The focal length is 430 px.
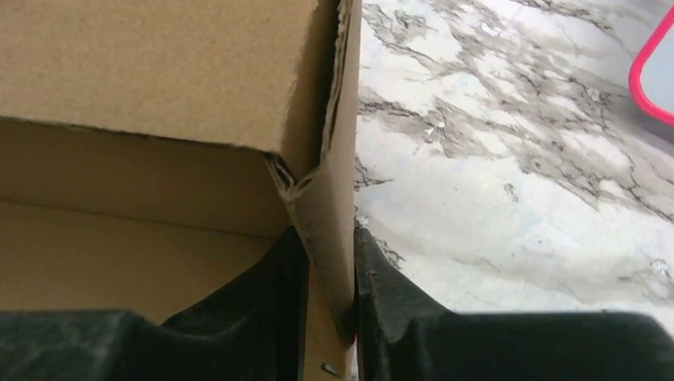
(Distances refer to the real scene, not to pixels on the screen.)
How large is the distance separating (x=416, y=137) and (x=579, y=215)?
10.3 cm

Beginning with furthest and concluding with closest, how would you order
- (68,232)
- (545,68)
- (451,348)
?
(545,68)
(68,232)
(451,348)

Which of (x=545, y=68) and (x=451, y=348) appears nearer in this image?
(x=451, y=348)

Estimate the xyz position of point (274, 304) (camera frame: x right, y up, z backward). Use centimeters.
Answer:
(-1.2, -2.2, -8.4)

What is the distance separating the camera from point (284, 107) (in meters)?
0.079

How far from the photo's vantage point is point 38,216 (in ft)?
0.799

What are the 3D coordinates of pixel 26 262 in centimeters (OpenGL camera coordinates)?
(-16.5, -3.8, -23.2)

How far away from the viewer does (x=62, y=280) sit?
22.8 cm

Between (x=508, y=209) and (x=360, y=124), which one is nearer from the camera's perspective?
(x=508, y=209)

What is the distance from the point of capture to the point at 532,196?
24.7 cm

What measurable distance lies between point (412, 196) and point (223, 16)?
0.175 metres

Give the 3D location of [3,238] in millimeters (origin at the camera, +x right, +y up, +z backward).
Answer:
(-181, -26, -237)

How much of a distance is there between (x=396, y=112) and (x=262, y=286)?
0.206 m

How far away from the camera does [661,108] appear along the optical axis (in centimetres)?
24.6

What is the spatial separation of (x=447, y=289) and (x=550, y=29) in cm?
22.0

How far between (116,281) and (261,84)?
18.9cm

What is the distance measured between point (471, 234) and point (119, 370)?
0.222 meters

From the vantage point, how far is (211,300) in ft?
0.278

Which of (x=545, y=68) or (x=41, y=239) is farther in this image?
(x=545, y=68)

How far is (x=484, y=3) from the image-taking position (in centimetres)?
32.8

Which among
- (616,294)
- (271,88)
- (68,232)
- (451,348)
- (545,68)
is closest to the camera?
(451,348)

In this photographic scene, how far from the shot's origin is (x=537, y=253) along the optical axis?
0.230m

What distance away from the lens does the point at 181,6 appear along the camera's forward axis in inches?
3.73
